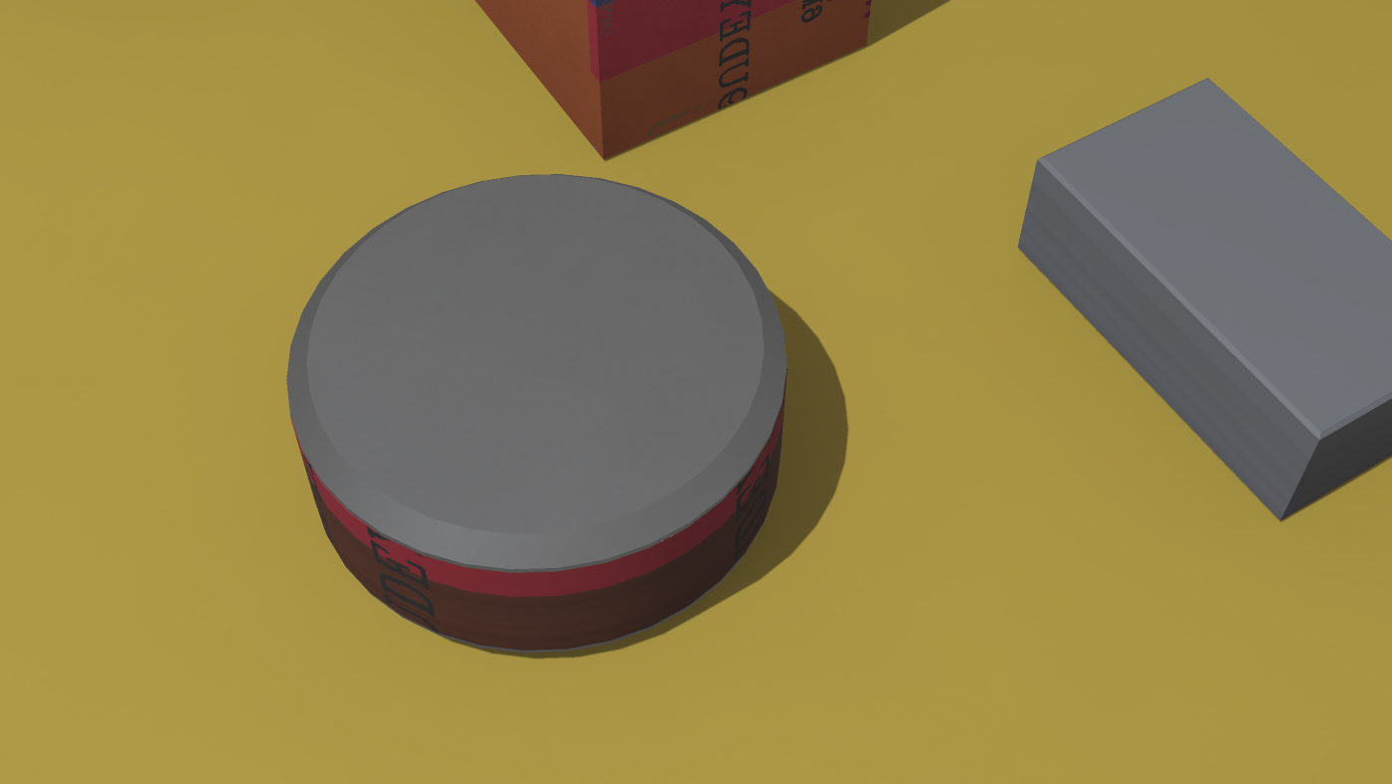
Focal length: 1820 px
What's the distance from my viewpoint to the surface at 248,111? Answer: 0.389 m
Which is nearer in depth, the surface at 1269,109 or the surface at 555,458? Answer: The surface at 555,458
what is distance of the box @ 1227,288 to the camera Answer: 0.326 m
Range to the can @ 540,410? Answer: 0.299 m
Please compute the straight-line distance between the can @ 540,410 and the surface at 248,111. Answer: 0.130 m
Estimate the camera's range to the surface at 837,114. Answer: 0.390 m
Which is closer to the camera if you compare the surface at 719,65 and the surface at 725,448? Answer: The surface at 725,448
